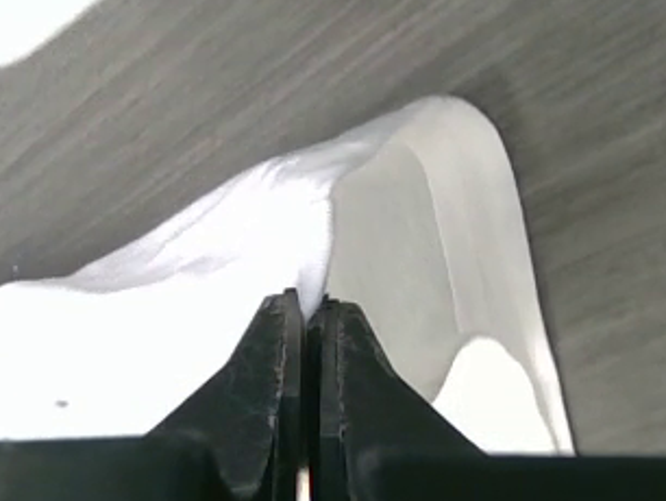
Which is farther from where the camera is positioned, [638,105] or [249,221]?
[249,221]

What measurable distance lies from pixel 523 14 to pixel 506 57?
0.01 metres

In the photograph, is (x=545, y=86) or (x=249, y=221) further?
(x=249, y=221)

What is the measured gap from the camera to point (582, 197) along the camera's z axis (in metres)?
0.19

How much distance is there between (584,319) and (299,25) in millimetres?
108

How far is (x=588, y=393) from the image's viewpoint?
19.4 centimetres

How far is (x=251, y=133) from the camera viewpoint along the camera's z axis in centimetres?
24.3

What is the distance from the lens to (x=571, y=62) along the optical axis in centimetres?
19.0

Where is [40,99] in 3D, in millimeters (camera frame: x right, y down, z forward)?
(-102, -53, 294)

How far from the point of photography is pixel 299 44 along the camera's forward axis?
23.1 centimetres

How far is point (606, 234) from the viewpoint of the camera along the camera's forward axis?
0.621ft

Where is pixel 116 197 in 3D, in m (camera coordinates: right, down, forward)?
(-0.070, -0.017, 0.276)

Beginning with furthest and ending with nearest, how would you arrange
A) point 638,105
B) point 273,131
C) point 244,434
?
point 273,131
point 638,105
point 244,434

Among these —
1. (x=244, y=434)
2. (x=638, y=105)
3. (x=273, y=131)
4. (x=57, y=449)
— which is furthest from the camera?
(x=273, y=131)

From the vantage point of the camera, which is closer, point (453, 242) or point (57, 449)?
point (57, 449)

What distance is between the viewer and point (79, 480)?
3.4 cm

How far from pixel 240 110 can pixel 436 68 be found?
0.06 metres

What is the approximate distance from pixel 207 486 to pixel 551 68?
17.1cm

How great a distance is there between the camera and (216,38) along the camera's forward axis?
9.74 inches

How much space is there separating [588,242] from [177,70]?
0.13m

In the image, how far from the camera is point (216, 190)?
25.1 cm

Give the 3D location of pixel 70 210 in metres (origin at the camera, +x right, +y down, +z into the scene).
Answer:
(-0.089, -0.014, 0.289)
